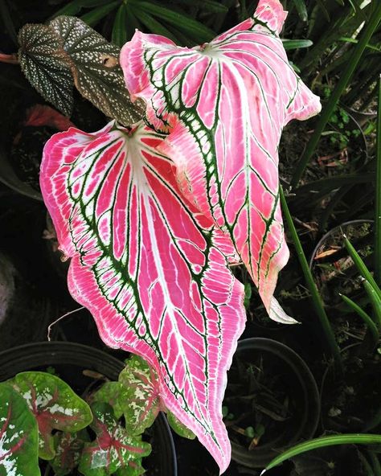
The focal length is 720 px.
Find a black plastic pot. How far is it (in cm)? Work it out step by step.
Position in the image: (291, 387)
Opposite edges: (275, 341), (276, 455)
Size in pixels = sqrt((276 - 275)^2 + (455 - 341)^2) = 114 px
Physical size: about 12.8 cm
Depth = focal length * physical size / size in pixels = 720 * 12.8 / 114 = 80.8 cm
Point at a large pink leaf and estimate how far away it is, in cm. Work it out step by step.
Position in the image: (147, 267)
Opposite edges: (77, 129), (227, 465)
Size in pixels = sqrt((227 - 77)^2 + (465 - 129)^2) = 368 px
Physical size: about 28.9 cm
Depth = focal length * physical size / size in pixels = 720 * 28.9 / 368 = 56.5 cm
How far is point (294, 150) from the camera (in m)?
1.04
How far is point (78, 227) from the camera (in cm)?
54.7
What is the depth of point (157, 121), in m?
0.49
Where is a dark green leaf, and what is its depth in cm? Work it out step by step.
Position in the image: (96, 69)
Opposite edges: (63, 16), (130, 124)
Size in pixels = sqrt((130 - 63)^2 + (124 - 16)^2) = 127 px
Physical size: about 10.6 cm
Depth = focal length * physical size / size in pixels = 720 * 10.6 / 127 = 60.1 cm
